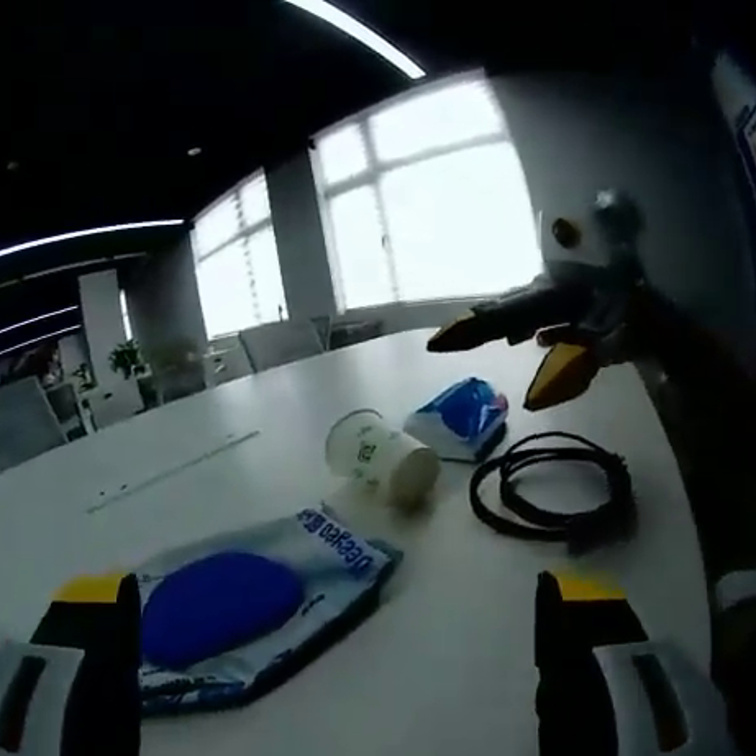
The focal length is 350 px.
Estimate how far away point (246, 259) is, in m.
3.665
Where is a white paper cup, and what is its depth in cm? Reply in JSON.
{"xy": [369, 451], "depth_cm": 28.1}
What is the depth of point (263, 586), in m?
0.196
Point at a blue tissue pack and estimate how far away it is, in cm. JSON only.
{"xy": [459, 422], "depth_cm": 35.4}
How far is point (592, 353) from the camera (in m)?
0.153
